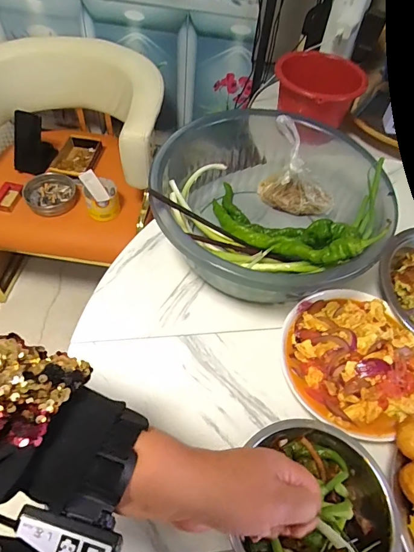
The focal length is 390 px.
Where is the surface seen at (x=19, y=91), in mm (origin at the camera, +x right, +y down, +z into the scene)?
(-529, -519, 1111)

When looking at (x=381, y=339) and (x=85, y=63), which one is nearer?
(x=381, y=339)

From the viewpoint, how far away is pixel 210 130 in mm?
630

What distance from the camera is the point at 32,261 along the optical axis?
4.951ft

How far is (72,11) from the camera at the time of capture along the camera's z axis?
1083 mm

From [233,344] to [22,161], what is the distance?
0.949m

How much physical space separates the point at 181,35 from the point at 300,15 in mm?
318

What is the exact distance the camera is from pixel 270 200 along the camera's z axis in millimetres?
686

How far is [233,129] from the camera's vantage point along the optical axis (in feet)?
2.162

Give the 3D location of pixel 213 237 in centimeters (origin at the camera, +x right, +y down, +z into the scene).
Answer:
(1.0, -5.6, 56.8)

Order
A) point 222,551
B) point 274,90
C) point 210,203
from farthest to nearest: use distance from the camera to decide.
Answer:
point 274,90 > point 210,203 > point 222,551

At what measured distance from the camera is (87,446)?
0.259 metres

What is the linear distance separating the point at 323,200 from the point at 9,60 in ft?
3.116

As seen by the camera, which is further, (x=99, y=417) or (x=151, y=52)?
(x=151, y=52)

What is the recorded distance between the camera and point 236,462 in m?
0.285

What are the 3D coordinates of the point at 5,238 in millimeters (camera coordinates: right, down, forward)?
(-577, -106, 1128)

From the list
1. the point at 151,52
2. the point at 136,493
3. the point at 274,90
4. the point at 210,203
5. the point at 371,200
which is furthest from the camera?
the point at 151,52

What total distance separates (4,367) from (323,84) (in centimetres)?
79.2

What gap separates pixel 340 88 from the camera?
798mm

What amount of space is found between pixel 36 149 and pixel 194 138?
2.461 feet

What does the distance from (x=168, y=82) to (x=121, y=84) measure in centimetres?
18.9

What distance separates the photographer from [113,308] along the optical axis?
1.872 ft

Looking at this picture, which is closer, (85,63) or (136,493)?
(136,493)
